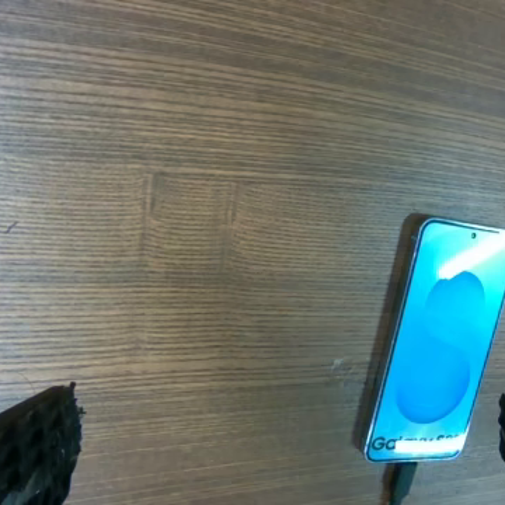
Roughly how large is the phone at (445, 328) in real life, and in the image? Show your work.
Real size: about 14.5 cm
Edges: (415, 460), (469, 224)
Size in the image = sqrt((469 - 415)^2 + (460 - 224)^2) = 242 px
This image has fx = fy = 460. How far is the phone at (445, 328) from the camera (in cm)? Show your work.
Distance from the camera = focal length * real size / size in the image = 460 * 14.5 / 242 = 27.6 cm
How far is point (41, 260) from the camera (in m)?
0.187
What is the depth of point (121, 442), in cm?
21.7
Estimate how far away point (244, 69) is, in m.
0.198
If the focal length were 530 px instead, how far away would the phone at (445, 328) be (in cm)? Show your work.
Distance from the camera = focal length * real size / size in the image = 530 * 14.5 / 242 = 31.8 cm
